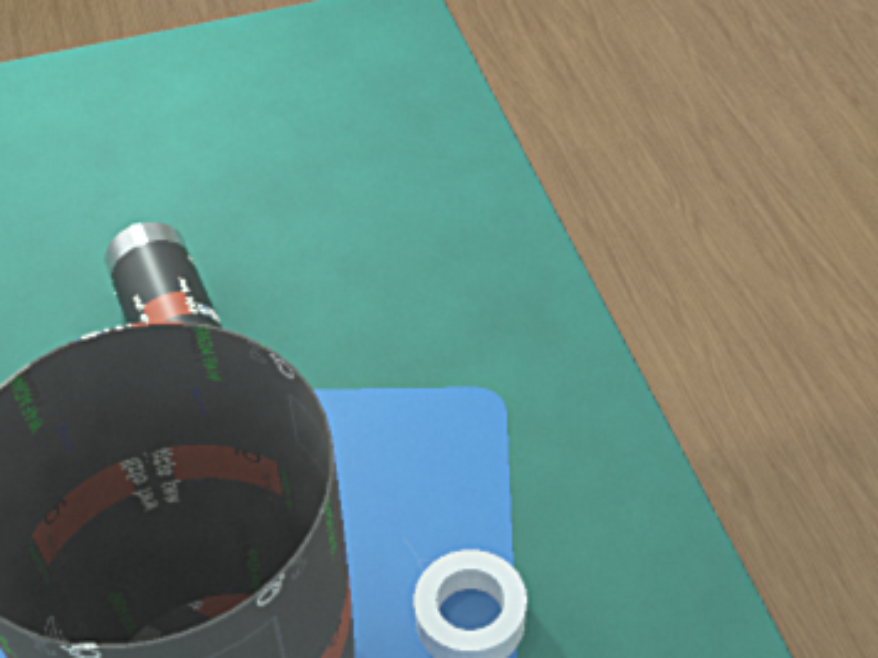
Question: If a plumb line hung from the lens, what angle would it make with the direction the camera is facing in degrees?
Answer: Approximately 40 deg.

